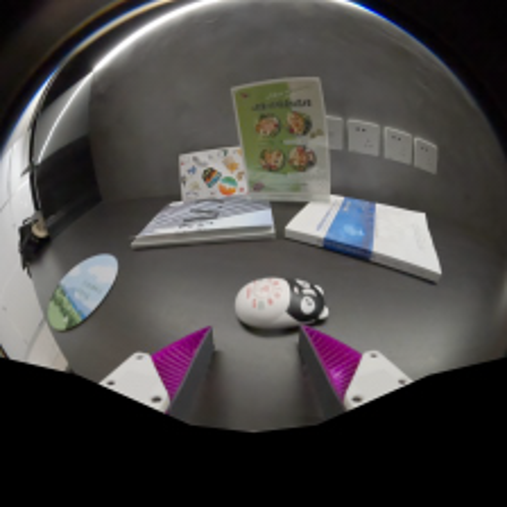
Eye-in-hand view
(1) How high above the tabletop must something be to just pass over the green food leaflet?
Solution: 31 centimetres
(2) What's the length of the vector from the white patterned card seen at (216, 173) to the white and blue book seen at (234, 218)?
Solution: 21 centimetres
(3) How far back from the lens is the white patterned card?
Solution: 54 centimetres
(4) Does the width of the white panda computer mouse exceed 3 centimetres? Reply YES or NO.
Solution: YES
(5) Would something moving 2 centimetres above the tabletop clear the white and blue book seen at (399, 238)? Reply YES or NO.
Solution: NO
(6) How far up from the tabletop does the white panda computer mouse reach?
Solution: 3 centimetres
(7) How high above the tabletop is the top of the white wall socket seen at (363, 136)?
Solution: 23 centimetres
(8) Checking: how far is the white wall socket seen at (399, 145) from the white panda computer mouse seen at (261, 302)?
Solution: 52 centimetres
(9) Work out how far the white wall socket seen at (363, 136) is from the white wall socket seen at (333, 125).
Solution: 8 centimetres
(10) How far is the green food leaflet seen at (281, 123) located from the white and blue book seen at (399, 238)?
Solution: 35 centimetres
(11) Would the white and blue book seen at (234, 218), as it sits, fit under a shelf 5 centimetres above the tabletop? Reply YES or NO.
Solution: YES
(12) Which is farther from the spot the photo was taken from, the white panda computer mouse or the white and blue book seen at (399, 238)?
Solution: the white and blue book
